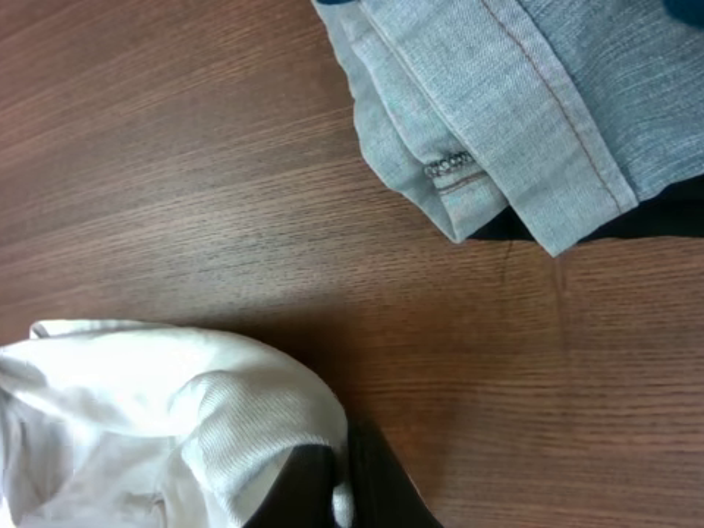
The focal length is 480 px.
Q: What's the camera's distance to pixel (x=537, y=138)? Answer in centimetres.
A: It's 14.6 centimetres away.
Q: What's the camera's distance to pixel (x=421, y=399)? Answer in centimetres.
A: It's 23.2 centimetres away.
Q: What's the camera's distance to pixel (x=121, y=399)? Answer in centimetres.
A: It's 29.7 centimetres away.
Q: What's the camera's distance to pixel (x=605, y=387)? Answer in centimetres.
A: It's 20.1 centimetres away.
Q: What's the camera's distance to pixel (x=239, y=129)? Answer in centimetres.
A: It's 25.6 centimetres away.
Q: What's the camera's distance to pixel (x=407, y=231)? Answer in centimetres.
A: It's 22.6 centimetres away.
